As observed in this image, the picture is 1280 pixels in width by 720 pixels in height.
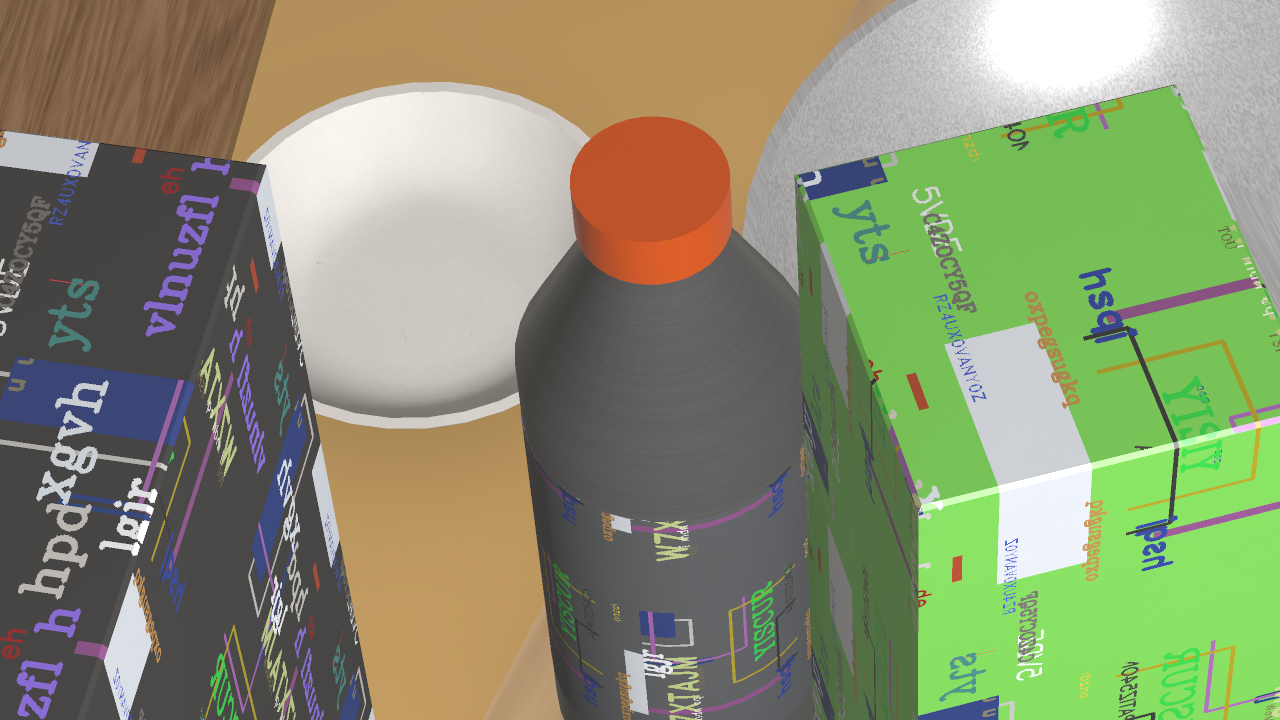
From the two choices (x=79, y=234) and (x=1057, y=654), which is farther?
(x=1057, y=654)

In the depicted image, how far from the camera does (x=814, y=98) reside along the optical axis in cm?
98.2

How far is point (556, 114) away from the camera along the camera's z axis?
1012 millimetres

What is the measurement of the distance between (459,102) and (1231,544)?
12.98 inches

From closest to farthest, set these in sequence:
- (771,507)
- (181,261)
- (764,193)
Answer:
(181,261), (771,507), (764,193)

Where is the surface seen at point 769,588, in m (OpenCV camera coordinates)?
(0.026, 0.047, 0.868)

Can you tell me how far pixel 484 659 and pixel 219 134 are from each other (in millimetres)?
958

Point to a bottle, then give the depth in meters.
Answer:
(667, 445), 0.819 meters

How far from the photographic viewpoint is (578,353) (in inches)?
32.15

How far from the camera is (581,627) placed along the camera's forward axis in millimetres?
882

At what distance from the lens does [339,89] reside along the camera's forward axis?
1.046 meters

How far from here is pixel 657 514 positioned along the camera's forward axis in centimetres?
83.4

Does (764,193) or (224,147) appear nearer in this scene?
(764,193)

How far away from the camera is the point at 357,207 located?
1018 millimetres

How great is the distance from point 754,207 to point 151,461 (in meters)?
0.343

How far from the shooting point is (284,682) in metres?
0.729

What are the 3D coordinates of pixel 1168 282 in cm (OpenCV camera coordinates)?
(9.0, -1.3, 72.9)

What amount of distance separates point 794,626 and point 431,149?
0.189m
